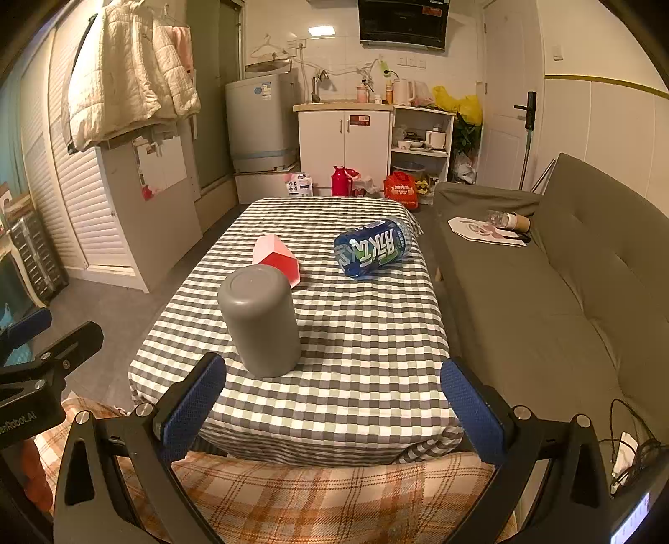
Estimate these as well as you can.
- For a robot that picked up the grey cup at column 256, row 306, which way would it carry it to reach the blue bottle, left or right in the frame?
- right
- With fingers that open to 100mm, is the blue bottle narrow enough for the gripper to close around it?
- yes
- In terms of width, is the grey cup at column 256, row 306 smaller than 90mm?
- yes
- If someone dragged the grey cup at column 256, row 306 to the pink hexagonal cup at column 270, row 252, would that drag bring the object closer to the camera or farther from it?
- farther
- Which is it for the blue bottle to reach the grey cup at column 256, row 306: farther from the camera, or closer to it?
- closer
